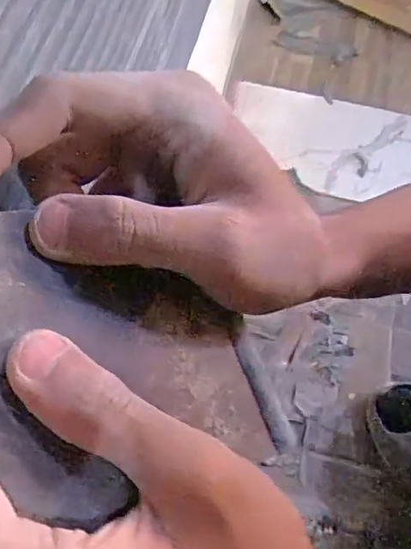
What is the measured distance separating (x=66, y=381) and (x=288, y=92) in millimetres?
918

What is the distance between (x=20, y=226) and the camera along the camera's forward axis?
0.525ft

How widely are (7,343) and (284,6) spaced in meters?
1.132

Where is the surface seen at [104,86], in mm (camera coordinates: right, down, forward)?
(-31, -56, 154)

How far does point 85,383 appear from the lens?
138 mm

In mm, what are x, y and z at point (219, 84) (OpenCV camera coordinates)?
(33, -484, 1334)

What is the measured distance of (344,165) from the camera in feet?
2.989

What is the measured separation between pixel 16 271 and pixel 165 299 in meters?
0.052

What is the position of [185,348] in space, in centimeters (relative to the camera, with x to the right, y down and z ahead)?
(-0.7, 2.5, 17.8)

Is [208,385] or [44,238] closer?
[44,238]

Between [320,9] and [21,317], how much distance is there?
1.150 m

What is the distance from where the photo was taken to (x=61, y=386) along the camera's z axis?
135 millimetres

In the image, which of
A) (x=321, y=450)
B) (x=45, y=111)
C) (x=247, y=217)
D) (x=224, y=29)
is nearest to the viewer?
(x=45, y=111)

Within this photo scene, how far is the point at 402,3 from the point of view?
116.1cm

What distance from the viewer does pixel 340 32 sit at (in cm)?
107.4

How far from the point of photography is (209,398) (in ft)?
0.575

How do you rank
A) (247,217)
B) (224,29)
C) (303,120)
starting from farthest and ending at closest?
(224,29) > (303,120) > (247,217)

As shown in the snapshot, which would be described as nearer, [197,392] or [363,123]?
[197,392]

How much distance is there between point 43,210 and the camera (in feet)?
0.521

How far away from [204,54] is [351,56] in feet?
1.292

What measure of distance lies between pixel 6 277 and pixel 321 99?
91.7 centimetres

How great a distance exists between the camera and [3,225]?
0.516 ft

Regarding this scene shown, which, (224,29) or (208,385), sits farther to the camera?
(224,29)
